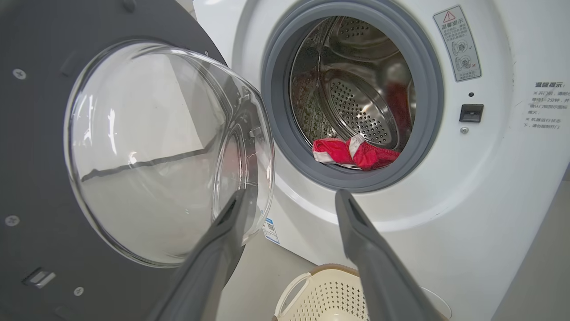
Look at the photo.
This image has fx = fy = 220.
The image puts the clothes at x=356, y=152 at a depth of 46 cm.
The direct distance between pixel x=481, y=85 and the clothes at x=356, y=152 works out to 24 cm.
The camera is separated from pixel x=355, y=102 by 68 cm.
